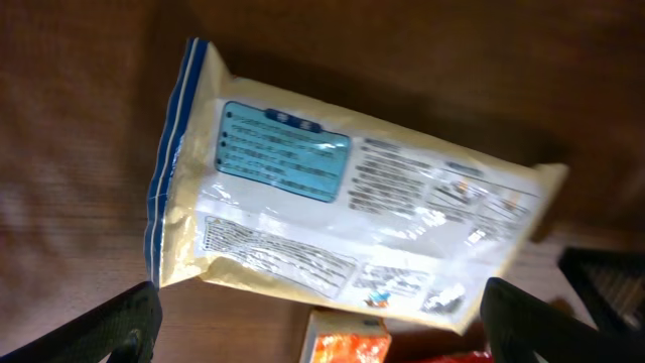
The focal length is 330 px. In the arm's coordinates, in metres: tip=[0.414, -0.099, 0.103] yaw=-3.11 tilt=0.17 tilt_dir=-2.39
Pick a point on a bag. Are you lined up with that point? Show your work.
Bag: pixel (320, 208)
Going straight down, the gripper lands at: (303, 202)
Offset right in the picture ≈ 0.009 m
Offset up in the picture ≈ -0.003 m
Picture right, in the arm's axes = (cos(yaw), sin(yaw)) = (cos(-3.11), sin(-3.11)) = (-1.000, -0.032)
Picture up, in the arm's axes = (-sin(yaw), cos(yaw)) = (0.032, -1.000)
Move = offset right × picture right + offset up × picture up = 0.009 × (-1.000, -0.032) + (-0.003) × (0.032, -1.000) = (-0.009, 0.003) m
New position = tip + move = (0.414, -0.099) + (-0.009, 0.003) = (0.405, -0.096) m
Length of the move = √((-0.009)² + 0.003²) = 0.009 m
Lined up (within 0.02 m)? 0.009 < 0.02, so yes
